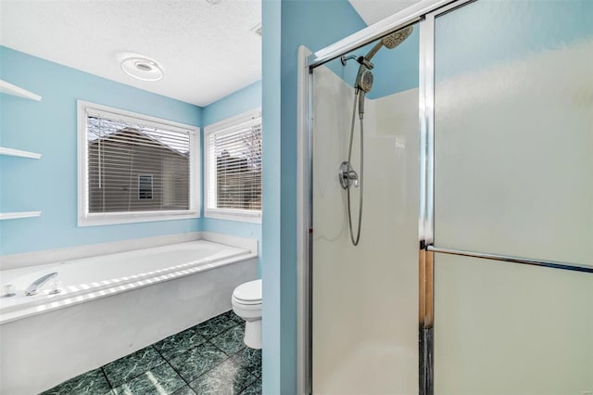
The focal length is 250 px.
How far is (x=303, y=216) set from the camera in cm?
123

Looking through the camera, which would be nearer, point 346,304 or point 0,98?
point 346,304

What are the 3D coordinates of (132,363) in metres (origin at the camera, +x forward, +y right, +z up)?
(1.67, -1.10, -1.12)

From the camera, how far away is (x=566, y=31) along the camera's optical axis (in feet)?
2.88

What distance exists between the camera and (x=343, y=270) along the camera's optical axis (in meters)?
1.49

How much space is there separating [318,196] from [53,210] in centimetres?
249

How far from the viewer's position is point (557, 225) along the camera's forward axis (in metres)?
0.92

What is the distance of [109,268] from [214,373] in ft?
5.16

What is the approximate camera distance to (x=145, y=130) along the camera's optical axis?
2822 mm

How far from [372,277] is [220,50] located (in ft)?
7.11

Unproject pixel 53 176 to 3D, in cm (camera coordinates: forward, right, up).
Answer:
(222, -218, 19)

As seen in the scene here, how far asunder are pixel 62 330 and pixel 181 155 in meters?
2.12

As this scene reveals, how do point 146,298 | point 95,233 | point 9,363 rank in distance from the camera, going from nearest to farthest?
point 9,363 < point 146,298 < point 95,233

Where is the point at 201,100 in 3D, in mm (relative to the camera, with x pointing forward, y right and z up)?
(3064, -1174, 1197)

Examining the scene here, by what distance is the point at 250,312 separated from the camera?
173 centimetres

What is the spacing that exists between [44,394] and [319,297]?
1675 mm

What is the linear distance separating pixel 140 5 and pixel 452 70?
190 cm

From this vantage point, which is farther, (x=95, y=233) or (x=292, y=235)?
(x=95, y=233)

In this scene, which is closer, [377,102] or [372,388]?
[372,388]

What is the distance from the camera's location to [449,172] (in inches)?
38.7

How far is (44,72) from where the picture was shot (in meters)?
2.17

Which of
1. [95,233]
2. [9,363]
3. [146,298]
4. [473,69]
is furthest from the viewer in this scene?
[95,233]

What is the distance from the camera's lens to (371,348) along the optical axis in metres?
1.65
